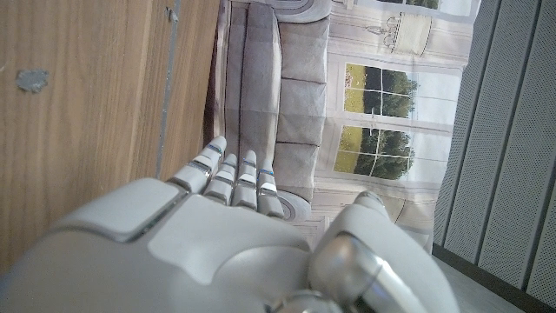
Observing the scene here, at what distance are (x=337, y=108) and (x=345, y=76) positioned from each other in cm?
10.0

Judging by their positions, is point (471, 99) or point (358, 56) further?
point (471, 99)

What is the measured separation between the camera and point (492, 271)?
1.046 m

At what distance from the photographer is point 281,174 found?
0.659 metres

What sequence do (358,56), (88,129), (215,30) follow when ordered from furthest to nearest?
(358,56) > (215,30) > (88,129)

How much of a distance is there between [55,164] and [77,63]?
90 millimetres

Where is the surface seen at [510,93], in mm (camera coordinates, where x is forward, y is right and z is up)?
(1089, 1296, 363)

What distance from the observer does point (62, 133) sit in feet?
0.584

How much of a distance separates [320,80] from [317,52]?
0.084 metres

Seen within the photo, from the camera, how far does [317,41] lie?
2.013 feet

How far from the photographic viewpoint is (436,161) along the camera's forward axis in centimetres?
67.6

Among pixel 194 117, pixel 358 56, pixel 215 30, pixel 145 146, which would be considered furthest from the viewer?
pixel 358 56

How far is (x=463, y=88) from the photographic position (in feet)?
4.344

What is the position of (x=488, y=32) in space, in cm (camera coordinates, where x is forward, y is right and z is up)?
(124.6, 134.2, 77.7)

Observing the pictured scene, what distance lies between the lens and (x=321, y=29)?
609mm

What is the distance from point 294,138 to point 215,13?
40.9cm

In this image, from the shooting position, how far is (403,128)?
63.9cm

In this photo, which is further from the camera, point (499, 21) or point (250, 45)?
point (499, 21)

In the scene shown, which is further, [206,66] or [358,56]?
[358,56]

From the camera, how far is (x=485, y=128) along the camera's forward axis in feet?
3.822

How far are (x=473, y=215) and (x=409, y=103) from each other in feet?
3.257

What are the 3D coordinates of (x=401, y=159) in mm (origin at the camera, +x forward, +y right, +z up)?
(651, 409, 11)

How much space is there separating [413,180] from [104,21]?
82.5 cm
